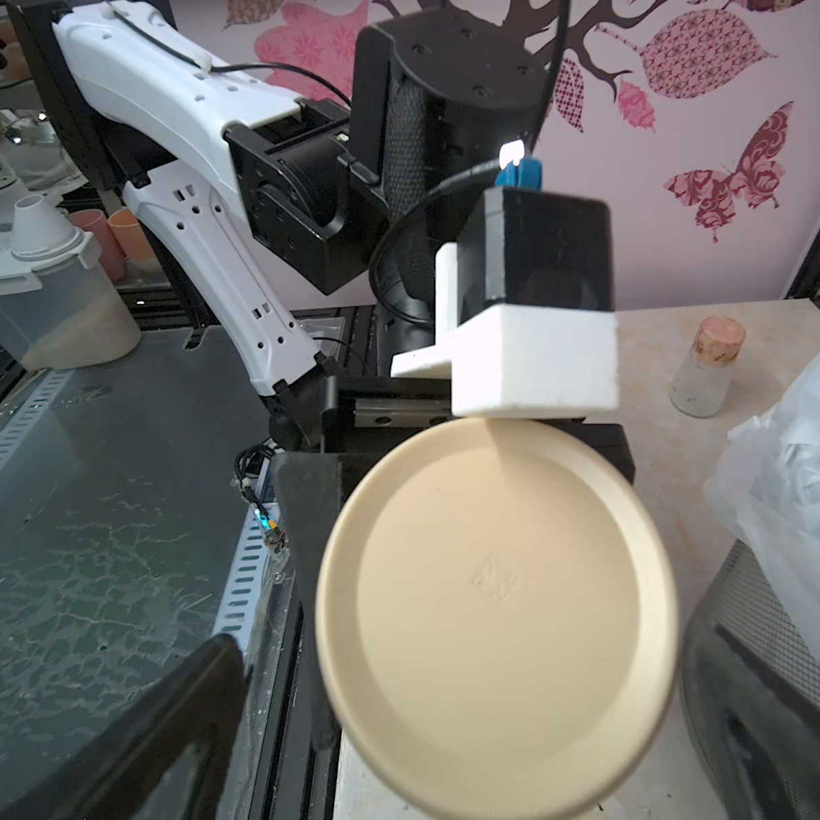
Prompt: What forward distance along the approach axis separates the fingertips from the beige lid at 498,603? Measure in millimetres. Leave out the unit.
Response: 8

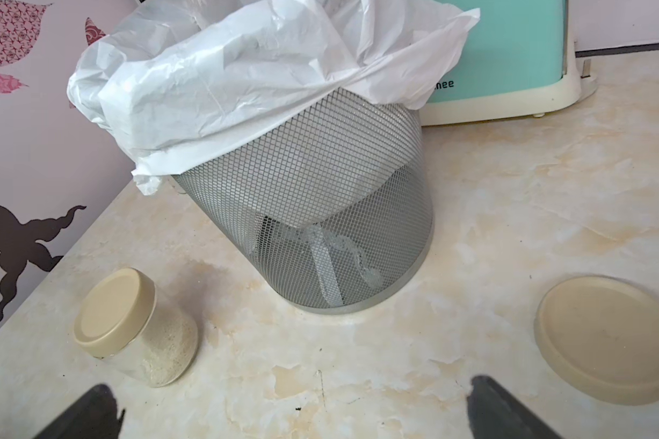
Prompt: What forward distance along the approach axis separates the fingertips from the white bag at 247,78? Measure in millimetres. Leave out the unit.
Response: 125

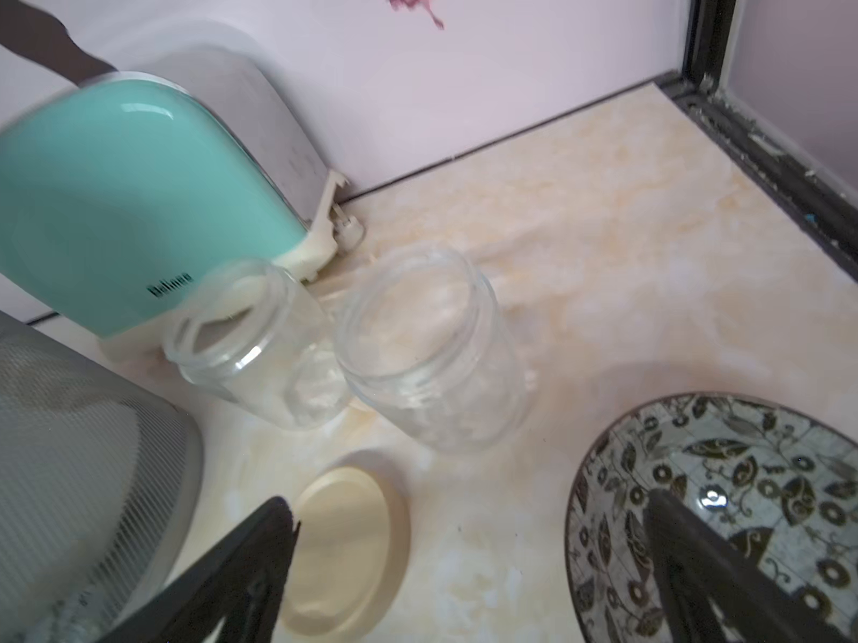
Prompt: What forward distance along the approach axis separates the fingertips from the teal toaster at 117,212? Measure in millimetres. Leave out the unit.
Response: 231

